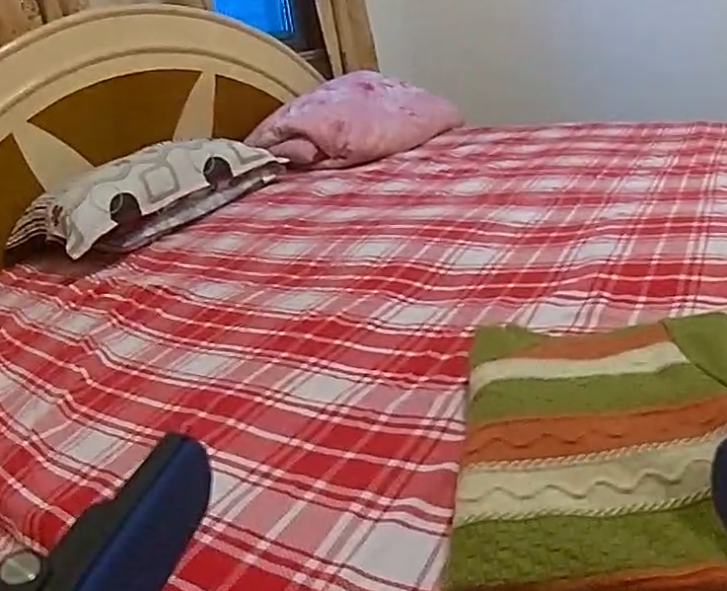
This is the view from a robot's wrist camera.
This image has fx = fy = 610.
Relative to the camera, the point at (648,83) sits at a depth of 80.9 inches.
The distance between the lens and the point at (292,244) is 38.3 inches.
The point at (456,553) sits 12.1 inches from the camera.
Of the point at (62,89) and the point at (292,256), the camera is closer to the point at (292,256).
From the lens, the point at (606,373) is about 15.9 inches away.
